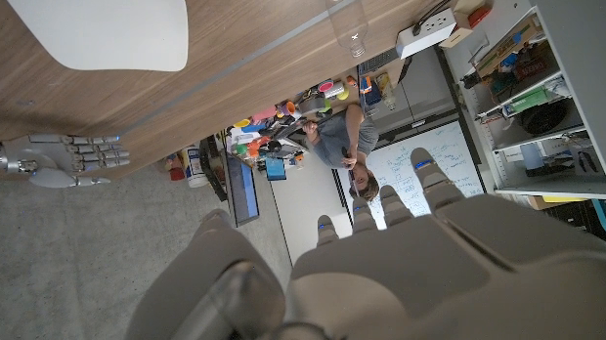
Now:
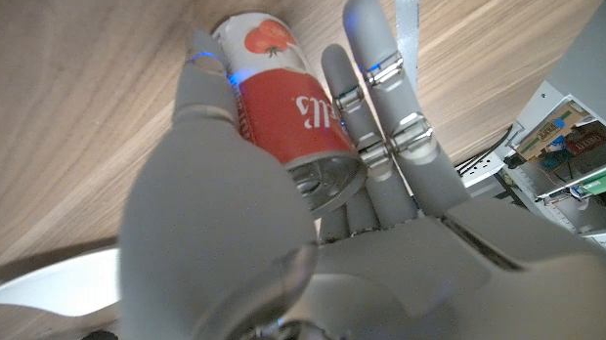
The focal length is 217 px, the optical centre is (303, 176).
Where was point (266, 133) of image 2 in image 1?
out of view
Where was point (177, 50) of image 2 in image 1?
out of view
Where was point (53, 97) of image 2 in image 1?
out of view
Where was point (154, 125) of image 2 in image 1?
out of view
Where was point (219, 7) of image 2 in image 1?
out of view
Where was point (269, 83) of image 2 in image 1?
out of view
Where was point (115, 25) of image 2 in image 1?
out of view
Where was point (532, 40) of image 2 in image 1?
out of view
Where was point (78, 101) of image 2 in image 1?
out of view
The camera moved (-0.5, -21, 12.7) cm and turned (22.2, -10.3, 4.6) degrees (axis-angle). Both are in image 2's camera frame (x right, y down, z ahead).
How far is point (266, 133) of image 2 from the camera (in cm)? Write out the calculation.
In image 1: out of view, so can't triangulate
Depth by eye ≈ 8.4 cm
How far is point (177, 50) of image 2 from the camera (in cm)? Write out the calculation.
In image 1: out of view, so can't triangulate
Depth by eye ≈ 11.0 cm
